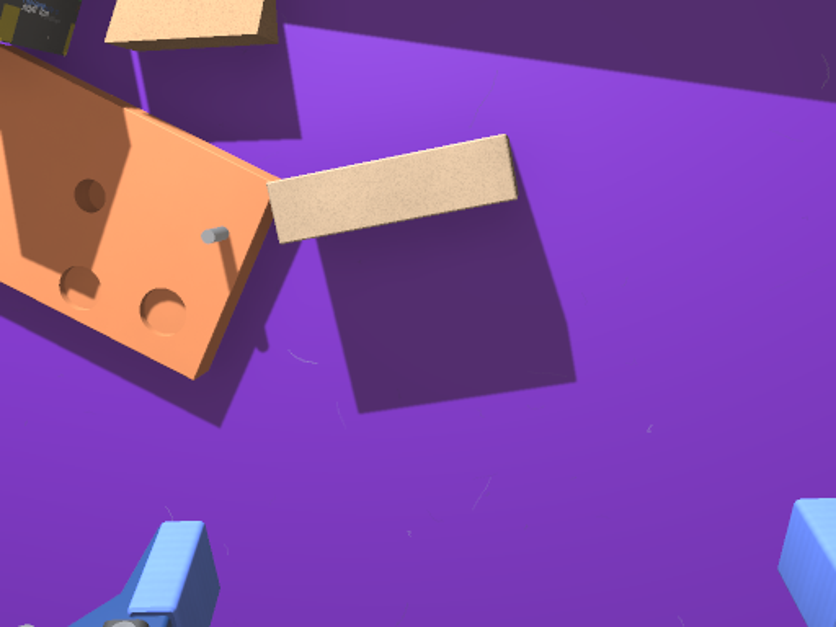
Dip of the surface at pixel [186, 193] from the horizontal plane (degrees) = 0 degrees
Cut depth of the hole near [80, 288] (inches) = 0.2 inches
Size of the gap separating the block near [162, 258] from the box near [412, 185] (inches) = 0.3 inches
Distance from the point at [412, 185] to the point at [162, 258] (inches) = 6.6 inches
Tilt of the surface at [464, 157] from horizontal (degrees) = 0 degrees
